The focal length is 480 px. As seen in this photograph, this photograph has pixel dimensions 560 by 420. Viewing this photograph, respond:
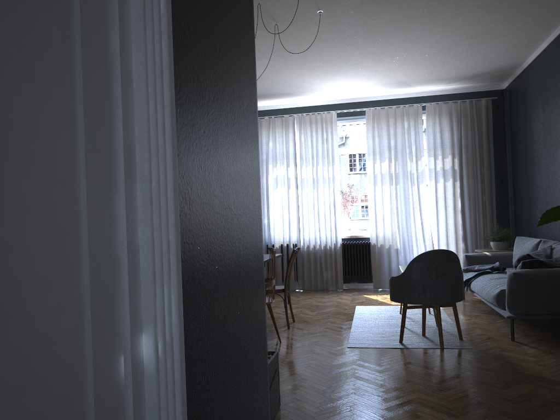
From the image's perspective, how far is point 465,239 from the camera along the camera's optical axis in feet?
23.4

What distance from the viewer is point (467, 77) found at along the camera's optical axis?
6751 mm

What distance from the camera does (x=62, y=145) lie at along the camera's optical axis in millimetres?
866

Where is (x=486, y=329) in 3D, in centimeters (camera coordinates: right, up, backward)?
(194, -105, -455)

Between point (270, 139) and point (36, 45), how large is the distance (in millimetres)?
7057

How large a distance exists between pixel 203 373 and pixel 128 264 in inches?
21.2

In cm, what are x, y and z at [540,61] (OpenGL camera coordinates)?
(306, 183, -569)

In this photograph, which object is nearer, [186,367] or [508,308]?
[186,367]

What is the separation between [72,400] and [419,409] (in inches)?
90.4

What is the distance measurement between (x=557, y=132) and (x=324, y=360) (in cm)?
368

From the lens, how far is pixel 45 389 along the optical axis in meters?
0.80

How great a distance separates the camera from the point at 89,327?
913 mm

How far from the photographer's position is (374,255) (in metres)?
7.44

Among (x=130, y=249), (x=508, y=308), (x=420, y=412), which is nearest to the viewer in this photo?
(x=130, y=249)

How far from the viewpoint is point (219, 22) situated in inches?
67.9

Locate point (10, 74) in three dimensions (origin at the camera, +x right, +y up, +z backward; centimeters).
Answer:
(-42, 22, -75)

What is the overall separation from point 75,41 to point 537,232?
629cm

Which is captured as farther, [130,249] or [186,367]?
[186,367]

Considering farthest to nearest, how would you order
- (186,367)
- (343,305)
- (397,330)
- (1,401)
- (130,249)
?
1. (343,305)
2. (397,330)
3. (186,367)
4. (130,249)
5. (1,401)

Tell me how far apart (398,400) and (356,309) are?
2951mm

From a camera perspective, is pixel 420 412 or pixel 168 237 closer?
pixel 168 237

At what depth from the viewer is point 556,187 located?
5.35 m

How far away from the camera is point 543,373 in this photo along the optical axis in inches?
127
